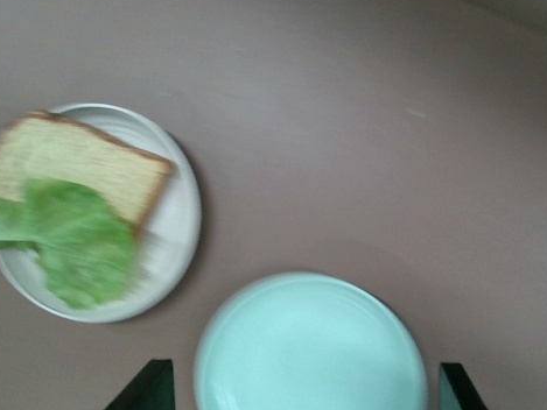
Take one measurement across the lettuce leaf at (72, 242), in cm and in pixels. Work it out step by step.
Actual size ≈ 12.9 cm
Opposite edges: (0, 198), (128, 276)
Size in pixels = √((128 − 0)² + (276 − 198)²) = 150 px
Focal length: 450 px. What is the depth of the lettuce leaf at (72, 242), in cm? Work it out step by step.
Depth = focal length × actual size ÷ size in pixels = 450 × 12.9 ÷ 150 = 38.7 cm
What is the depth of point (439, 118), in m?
0.41
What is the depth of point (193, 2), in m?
0.42
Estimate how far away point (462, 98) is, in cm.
40.8
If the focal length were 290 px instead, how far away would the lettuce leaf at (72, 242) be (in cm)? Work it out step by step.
Depth = focal length × actual size ÷ size in pixels = 290 × 12.9 ÷ 150 = 24.9 cm
